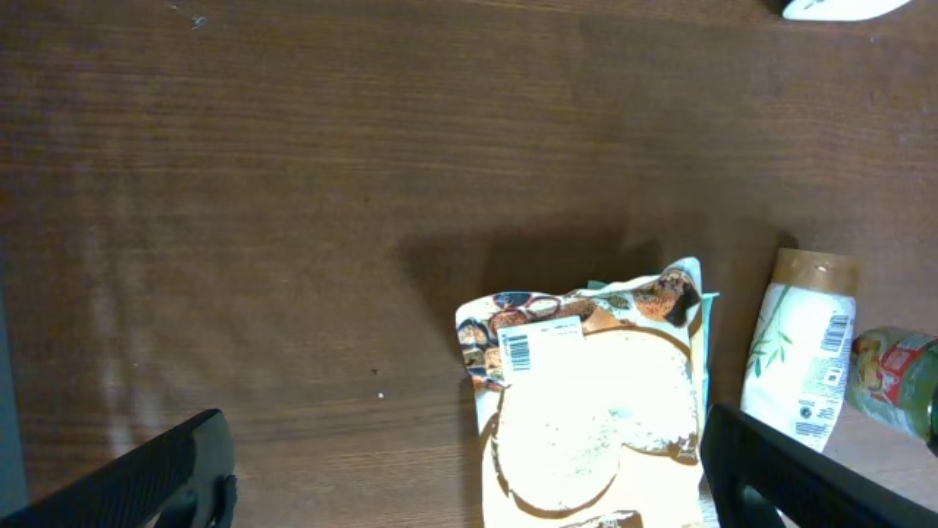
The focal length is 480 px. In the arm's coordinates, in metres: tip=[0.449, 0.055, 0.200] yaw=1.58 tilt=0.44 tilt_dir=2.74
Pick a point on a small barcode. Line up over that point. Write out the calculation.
Small barcode: at (519, 352)
Where the gripper would land: (406, 302)
Offset right in the picture ≈ 0.064 m
Offset up in the picture ≈ -0.026 m
Picture right, in the arm's axes = (cos(yaw), sin(yaw)) = (cos(1.58), sin(1.58)) = (-0.009, 1.000)
Picture up, in the arm's axes = (-sin(yaw), cos(yaw)) = (-1.000, -0.009)
Move = offset right × picture right + offset up × picture up = 0.064 × (-0.009, 1.000) + (-0.026) × (-1.000, -0.009) = (0.025, 0.064) m
New position = tip + move = (0.449, 0.055) + (0.025, 0.064) = (0.474, 0.119) m
Length of the move = √(0.025² + 0.064²) = 0.069 m
Lined up before moving (within 0.02 m)? 0.069 ≥ 0.02, so no
